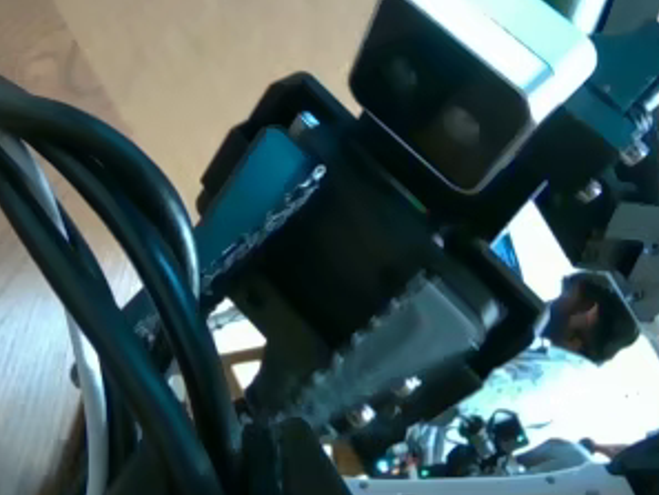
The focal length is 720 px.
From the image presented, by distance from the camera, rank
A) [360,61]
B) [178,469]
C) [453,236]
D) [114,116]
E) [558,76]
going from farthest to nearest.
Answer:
[114,116], [453,236], [360,61], [558,76], [178,469]

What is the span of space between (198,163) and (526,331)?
76.3 cm

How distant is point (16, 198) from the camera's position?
8.8 centimetres

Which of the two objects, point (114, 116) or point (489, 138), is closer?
point (489, 138)

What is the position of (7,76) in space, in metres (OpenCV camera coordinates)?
(-0.297, -0.157, 0.625)

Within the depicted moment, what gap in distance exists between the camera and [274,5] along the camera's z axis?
0.812 m

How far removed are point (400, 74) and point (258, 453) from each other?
0.329ft

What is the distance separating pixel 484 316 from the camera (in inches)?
7.30

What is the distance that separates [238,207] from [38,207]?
8.8cm

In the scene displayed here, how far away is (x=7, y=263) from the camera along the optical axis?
0.530 meters

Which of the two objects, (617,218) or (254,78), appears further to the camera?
(254,78)

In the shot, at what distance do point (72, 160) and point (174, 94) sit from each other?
31.82 inches

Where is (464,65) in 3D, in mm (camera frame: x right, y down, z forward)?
(26, -36, 146)

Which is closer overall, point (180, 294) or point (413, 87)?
point (180, 294)

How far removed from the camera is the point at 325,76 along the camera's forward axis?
865 mm

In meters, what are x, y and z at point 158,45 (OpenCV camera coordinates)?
(-0.203, -0.240, 0.826)

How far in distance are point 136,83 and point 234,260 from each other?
2.372ft

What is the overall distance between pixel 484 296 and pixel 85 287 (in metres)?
0.126

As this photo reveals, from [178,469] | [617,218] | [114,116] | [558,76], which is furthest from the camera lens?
[114,116]

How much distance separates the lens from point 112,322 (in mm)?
79

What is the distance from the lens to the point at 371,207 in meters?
0.188

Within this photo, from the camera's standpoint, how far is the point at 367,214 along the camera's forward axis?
18.9cm

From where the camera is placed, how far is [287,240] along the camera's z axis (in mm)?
199
